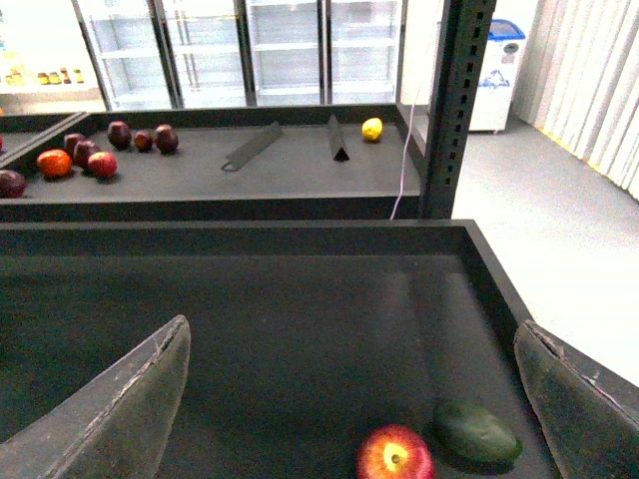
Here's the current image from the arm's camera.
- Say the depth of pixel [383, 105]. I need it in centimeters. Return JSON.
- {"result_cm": 146.2}
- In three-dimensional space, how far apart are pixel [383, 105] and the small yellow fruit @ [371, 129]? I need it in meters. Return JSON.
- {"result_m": 0.203}
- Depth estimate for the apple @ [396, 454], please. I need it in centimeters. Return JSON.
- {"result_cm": 40.6}
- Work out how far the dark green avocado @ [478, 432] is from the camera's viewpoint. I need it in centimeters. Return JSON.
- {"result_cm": 44.6}
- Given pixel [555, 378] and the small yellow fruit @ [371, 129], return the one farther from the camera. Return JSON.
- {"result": "small yellow fruit @ [371, 129]"}
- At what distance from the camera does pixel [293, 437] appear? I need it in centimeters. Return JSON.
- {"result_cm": 49.3}
